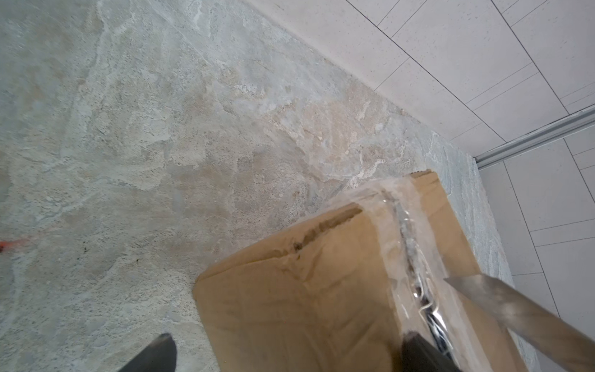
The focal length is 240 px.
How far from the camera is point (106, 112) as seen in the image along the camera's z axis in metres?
0.209

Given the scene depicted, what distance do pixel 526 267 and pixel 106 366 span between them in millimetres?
869

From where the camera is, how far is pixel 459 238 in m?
0.146

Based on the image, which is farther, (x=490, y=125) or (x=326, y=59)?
(x=490, y=125)

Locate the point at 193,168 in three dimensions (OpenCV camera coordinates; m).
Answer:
(-0.103, -0.015, 0.235)

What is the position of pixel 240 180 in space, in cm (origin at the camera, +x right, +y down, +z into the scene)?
(-6.3, -0.4, 25.9)

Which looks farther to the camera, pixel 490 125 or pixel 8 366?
pixel 490 125

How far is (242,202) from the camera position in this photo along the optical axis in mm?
251

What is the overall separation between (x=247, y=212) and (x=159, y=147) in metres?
0.100

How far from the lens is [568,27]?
0.459 metres

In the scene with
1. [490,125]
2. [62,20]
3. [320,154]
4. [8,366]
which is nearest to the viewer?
[8,366]

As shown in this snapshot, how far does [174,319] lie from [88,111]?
177 mm

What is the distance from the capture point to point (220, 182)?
0.806 feet

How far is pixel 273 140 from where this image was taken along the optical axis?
308 millimetres

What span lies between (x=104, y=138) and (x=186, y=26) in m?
0.171

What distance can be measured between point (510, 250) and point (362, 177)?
0.576m

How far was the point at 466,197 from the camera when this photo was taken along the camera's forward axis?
602 millimetres

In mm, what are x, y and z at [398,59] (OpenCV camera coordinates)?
(196, -228, 503)

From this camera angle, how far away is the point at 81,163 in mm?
184

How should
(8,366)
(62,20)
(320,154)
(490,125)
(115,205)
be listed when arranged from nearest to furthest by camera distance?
1. (8,366)
2. (115,205)
3. (62,20)
4. (320,154)
5. (490,125)

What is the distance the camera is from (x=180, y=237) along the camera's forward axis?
0.204 metres

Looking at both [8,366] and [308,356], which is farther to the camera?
[8,366]
